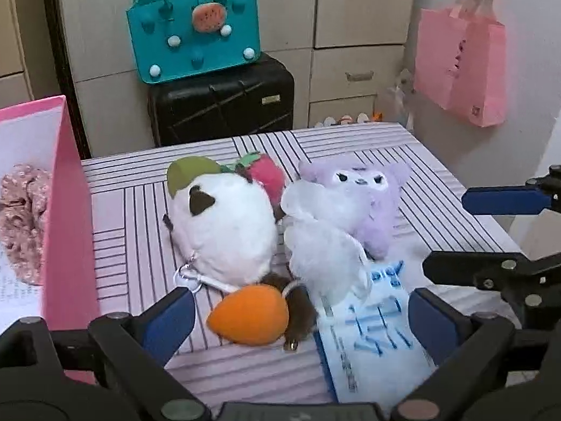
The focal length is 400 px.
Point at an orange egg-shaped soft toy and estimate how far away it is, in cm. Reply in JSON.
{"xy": [250, 315], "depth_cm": 23.5}
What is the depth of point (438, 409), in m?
0.056
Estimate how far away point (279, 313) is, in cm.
24.0
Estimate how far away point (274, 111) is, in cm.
94.7
